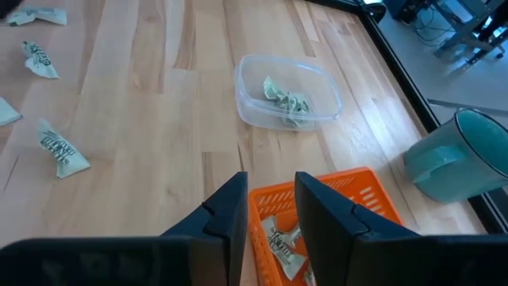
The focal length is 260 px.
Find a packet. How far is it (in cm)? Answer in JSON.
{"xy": [73, 163], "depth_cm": 23.4}
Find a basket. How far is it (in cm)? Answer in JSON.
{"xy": [355, 183], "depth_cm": 28.9}
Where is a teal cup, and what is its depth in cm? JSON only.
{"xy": [456, 161], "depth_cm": 31.3}
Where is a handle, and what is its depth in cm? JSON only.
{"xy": [441, 156], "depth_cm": 30.9}
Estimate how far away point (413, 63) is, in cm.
256.5
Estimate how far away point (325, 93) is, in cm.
42.5
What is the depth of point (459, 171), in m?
0.316
